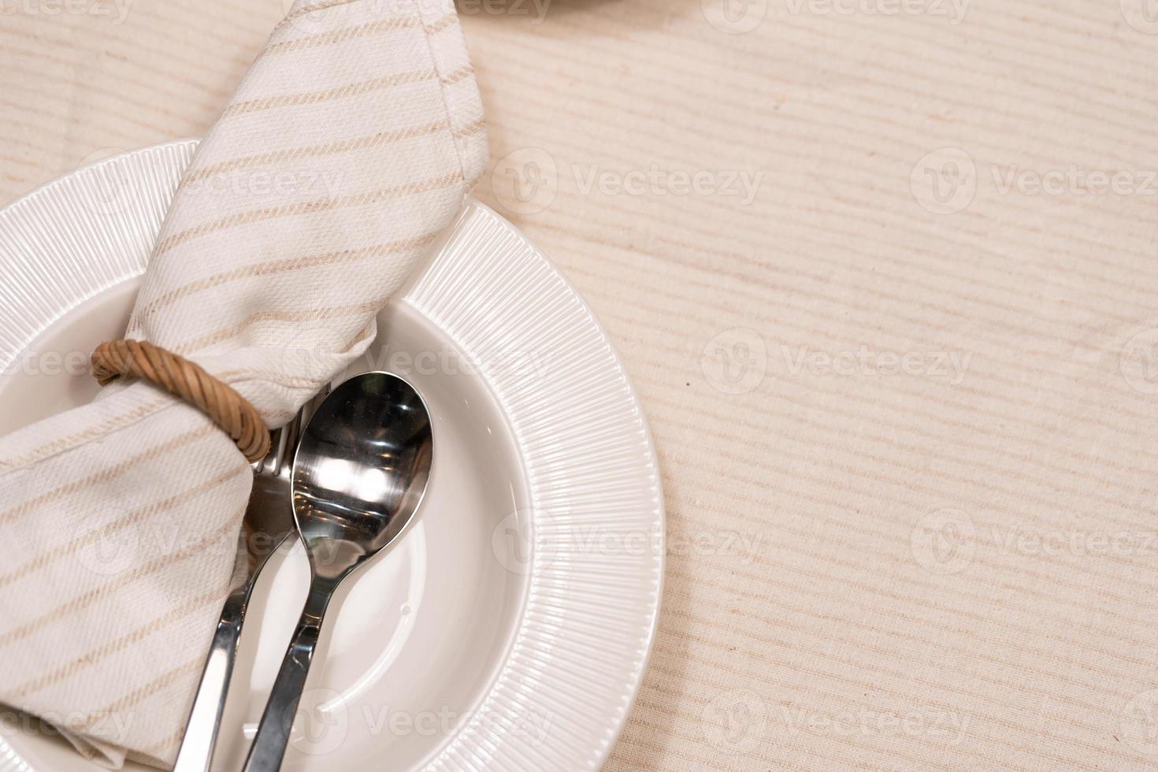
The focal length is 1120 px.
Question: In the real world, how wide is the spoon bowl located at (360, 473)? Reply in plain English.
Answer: About 4.3 cm, judging by the image.

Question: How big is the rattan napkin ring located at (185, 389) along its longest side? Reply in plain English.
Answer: Maybe 5.4 cm.

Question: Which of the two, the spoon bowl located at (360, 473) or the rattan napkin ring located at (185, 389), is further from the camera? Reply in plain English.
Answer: Farther: the spoon bowl

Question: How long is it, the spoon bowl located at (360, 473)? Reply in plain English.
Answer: around 7.0 cm

